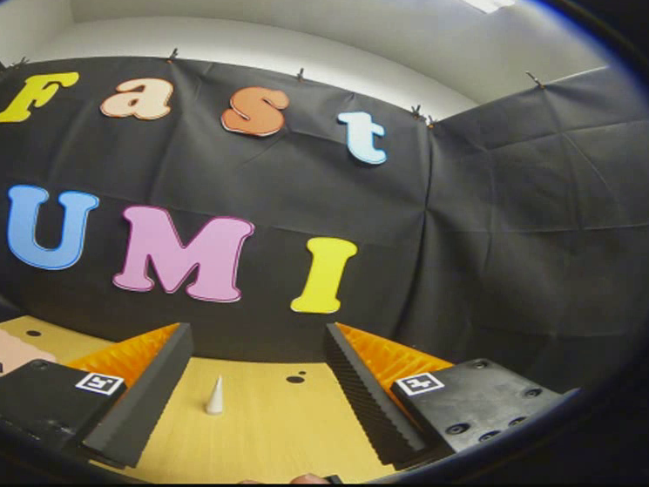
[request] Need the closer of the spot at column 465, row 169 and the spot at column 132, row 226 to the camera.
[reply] The spot at column 132, row 226.
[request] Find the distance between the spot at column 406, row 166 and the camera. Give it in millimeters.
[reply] 931mm.
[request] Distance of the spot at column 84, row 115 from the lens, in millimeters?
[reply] 442mm.
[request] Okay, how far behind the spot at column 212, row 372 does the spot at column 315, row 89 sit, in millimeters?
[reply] 143mm.
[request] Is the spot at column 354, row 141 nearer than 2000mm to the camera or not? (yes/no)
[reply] Yes.
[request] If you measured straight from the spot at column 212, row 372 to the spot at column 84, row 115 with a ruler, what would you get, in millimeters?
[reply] 1028mm.
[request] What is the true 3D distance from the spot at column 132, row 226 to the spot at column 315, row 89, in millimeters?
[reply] 809mm.
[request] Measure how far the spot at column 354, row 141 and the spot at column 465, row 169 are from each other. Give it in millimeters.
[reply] 478mm.
